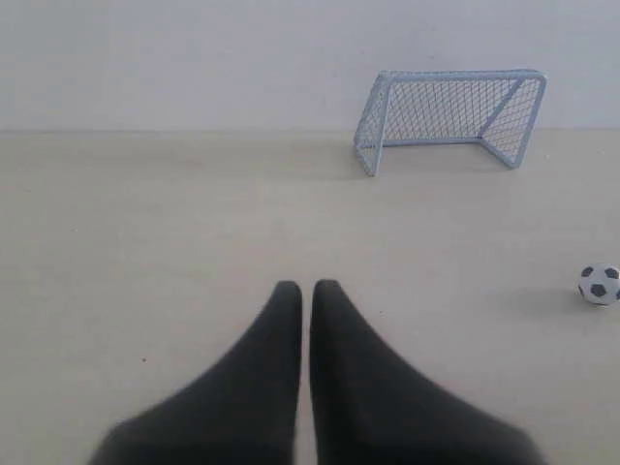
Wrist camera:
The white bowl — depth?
This photo doesn't show any white bowl.
